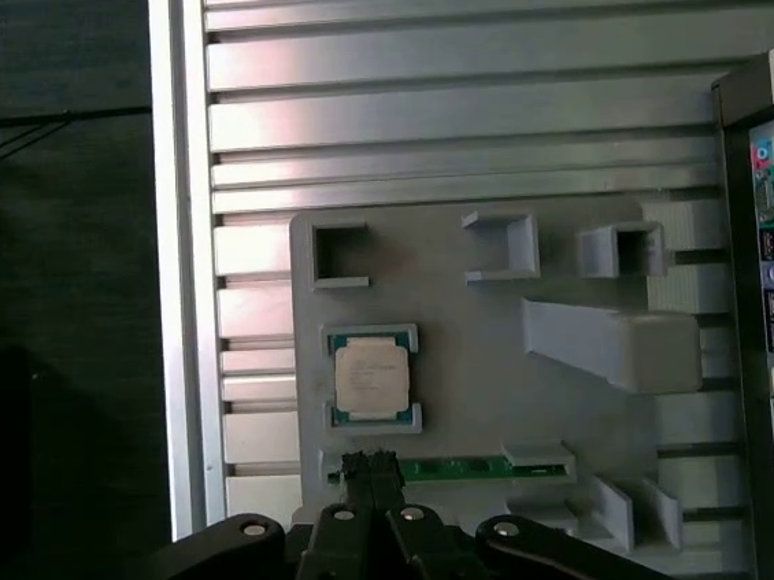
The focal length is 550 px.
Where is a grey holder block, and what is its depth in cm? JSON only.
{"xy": [644, 353], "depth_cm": 19.3}
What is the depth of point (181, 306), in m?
0.349
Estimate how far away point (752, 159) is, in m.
0.318
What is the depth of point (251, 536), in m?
0.105
